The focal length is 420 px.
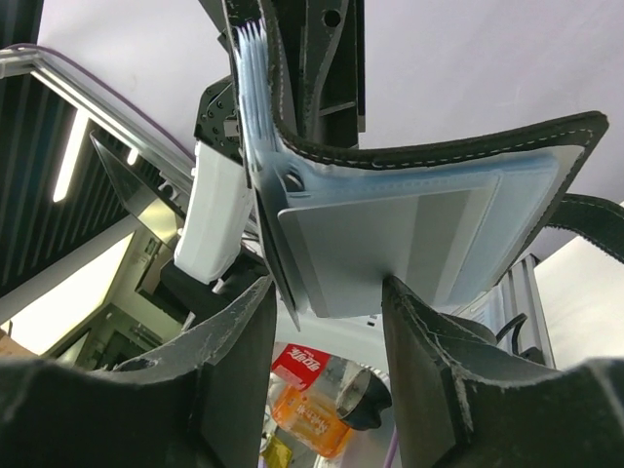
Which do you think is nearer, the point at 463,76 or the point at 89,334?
the point at 463,76

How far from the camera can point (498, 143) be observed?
0.321ft

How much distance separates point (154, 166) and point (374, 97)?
441 millimetres

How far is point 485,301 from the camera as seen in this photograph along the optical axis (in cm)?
70.7

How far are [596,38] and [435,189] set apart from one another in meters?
0.574

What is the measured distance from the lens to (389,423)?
2.357 ft

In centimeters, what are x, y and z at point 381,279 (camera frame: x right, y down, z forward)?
(2.4, 1.6, 14.4)

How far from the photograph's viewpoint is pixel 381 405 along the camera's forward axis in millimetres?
744

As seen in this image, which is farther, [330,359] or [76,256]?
[76,256]

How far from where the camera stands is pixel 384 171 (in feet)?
0.340

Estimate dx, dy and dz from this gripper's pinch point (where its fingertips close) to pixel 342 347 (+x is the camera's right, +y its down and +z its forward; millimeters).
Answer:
(29, 108, 314)

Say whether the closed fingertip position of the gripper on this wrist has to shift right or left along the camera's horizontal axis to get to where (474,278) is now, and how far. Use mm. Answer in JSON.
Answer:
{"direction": "right", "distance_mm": 51}

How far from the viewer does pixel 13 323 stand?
12.164 feet

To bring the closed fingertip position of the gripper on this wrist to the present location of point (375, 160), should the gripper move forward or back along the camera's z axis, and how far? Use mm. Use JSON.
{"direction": "back", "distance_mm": 47}

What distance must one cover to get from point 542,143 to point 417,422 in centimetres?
6.9

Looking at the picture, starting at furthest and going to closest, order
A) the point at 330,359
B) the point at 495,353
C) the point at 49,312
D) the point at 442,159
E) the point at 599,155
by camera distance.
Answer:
the point at 49,312 > the point at 330,359 > the point at 599,155 > the point at 442,159 > the point at 495,353

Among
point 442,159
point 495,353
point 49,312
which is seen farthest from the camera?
point 49,312

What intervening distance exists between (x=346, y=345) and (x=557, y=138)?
0.391 m

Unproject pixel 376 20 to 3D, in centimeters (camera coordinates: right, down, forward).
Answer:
(9.2, -30.0, 58.8)

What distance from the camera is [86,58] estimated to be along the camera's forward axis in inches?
30.66

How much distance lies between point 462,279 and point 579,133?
0.064 metres

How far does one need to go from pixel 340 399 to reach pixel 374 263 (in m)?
0.720

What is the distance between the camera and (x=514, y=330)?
21.32 inches

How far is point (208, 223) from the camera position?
0.424m

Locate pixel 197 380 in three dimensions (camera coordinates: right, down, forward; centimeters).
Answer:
(-1.7, 2.2, 6.4)

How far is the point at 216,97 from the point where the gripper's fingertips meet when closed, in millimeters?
227

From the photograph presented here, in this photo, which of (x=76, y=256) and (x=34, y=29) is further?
(x=76, y=256)
